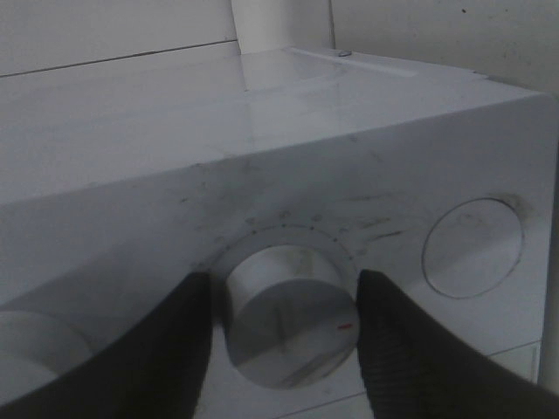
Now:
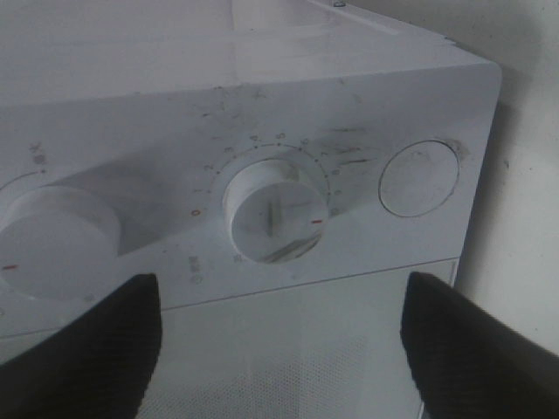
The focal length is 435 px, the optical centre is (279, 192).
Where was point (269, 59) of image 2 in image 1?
[263, 122]
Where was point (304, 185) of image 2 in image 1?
[321, 278]
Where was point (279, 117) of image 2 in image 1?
[279, 192]
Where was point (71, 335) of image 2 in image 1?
on the gripper
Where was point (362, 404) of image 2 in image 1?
out of view
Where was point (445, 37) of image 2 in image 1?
[473, 72]
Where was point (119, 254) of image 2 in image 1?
hidden
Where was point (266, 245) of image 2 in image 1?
[281, 363]
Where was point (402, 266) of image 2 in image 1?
hidden
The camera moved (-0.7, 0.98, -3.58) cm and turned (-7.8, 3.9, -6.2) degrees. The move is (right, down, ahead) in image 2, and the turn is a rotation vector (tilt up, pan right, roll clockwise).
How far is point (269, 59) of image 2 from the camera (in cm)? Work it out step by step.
In image 1: (263, 122)
Lens distortion: small
Without the rotation = (263, 122) rotated by (7.8, -3.9, 6.2) degrees = (243, 56)
Disparity in x = 243 - 269 = -26 px
Pixels from centre = 243 - 279 = -36 px
Depth = (focal length * move right - pixels from centre * move ahead) / disparity = (435 * (-0.7) - (-36) * (-3.58)) / (-26) = (-304.5 - 128.88) / (-26) = -433.38 / (-26) = 16.7 cm
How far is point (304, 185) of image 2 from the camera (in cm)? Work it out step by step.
In image 1: (321, 278)
Lens distortion: small
Without the rotation = (321, 278) rotated by (7.8, -3.9, 6.2) degrees = (285, 220)
Disparity in y = 220 - 185 = 35 px
Pixels from centre = 220 - 192 = 28 px
Depth = (focal length * move down - pixels from centre * move ahead) / disparity = (435 * 0.98 - 28 * (-3.58)) / 35 = (426.3 - (-100.24)) / 35 = 526.54 / 35 = 15.0 cm
